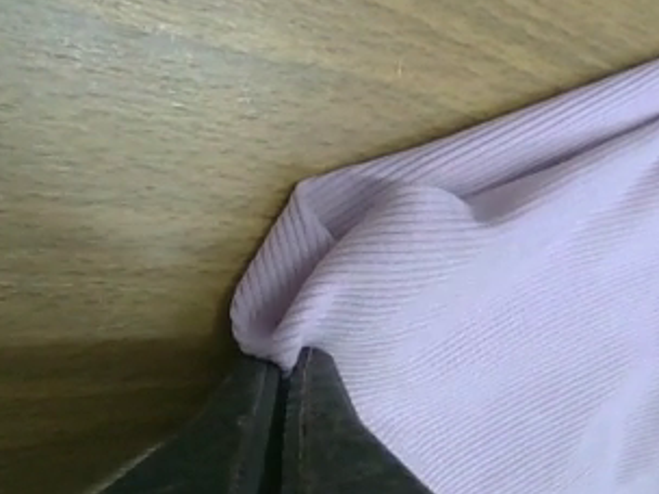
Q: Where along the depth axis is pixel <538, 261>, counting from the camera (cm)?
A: That's 18.5 cm.
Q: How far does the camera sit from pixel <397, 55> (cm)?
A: I'd say 15.7 cm.
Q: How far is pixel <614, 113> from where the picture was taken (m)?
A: About 0.200 m.
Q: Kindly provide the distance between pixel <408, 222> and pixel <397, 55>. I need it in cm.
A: Best guess: 3.1 cm.
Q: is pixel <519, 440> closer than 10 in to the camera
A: yes
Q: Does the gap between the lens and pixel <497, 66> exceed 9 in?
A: no
